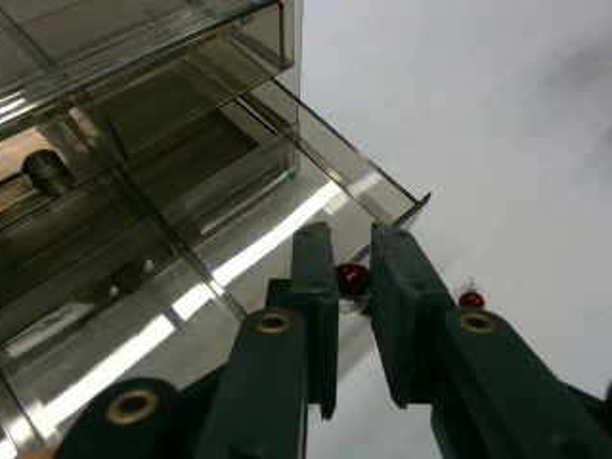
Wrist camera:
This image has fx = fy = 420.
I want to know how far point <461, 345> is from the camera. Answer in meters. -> Its depth is about 0.063 metres.
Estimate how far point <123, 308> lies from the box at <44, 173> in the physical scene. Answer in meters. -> Somewhere around 0.088 metres.
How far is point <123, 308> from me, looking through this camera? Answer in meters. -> Depth: 0.189 metres.
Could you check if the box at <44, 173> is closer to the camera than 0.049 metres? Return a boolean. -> false
